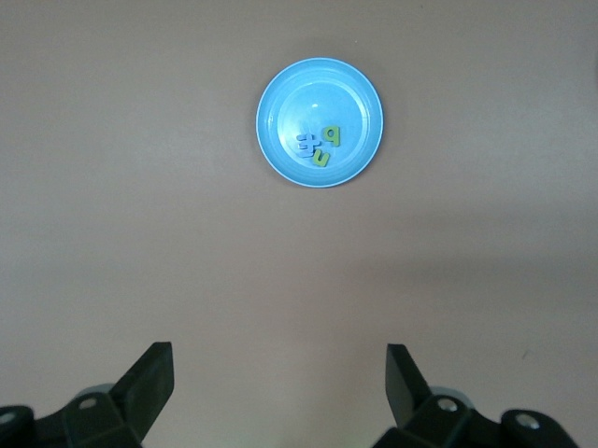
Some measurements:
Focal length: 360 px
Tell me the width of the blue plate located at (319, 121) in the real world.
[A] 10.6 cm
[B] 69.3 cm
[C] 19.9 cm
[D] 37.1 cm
C

